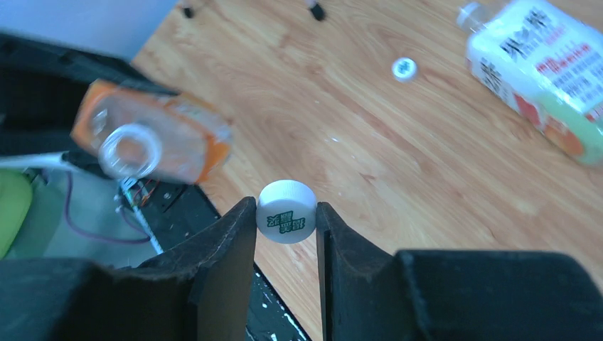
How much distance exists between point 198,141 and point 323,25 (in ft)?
1.236

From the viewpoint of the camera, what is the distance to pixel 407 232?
0.373m

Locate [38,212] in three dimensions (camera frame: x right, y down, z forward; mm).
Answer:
(-608, 103, 707)

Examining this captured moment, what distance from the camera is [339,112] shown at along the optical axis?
44.8 centimetres

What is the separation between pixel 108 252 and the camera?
57.8 centimetres

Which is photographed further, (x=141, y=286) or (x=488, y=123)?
(x=488, y=123)

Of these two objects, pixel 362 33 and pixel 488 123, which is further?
pixel 362 33

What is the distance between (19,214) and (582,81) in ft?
3.297

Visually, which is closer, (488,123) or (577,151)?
(577,151)

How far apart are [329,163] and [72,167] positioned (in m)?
0.391

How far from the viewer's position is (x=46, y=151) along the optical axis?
0.236 meters

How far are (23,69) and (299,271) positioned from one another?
1.162 feet

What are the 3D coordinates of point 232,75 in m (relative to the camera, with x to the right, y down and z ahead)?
(-0.119, -0.169, 0.553)

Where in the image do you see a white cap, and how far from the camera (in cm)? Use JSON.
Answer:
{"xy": [287, 212], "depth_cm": 13.6}

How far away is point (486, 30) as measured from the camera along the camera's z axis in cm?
32.4

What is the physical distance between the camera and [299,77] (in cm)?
49.2

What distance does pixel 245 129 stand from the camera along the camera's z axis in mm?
513

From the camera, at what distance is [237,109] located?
1.741 feet
